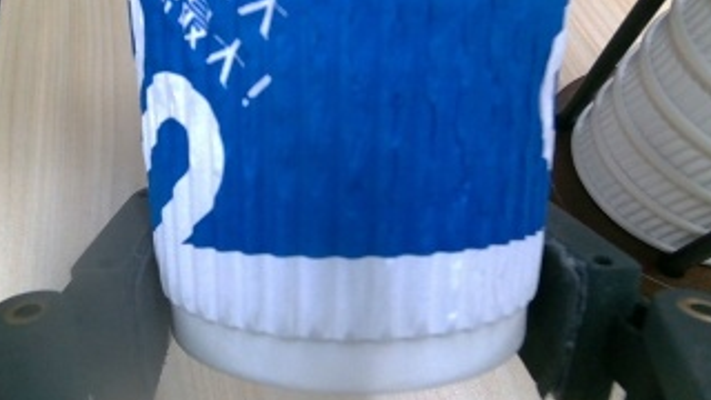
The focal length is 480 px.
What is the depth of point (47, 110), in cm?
22.6
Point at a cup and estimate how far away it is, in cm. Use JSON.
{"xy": [349, 41], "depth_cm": 5.3}
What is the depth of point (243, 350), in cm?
6.6
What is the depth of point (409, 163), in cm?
5.7
